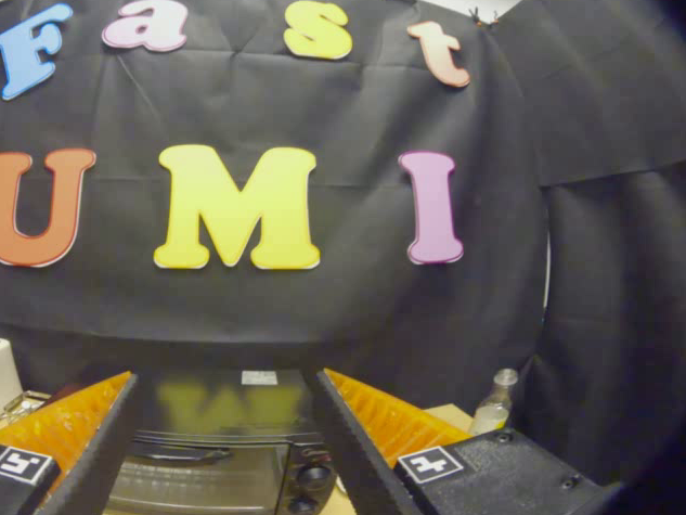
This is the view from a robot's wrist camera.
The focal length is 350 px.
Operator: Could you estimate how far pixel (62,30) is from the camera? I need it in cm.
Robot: 52.0 cm
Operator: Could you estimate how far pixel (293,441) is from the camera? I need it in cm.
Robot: 30.1 cm
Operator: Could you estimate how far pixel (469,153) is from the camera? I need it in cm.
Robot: 86.4 cm
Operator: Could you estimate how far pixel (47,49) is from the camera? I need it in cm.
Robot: 50.5 cm
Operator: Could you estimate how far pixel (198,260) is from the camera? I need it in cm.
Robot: 66.8 cm
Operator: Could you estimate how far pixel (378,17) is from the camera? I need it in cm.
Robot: 84.6 cm
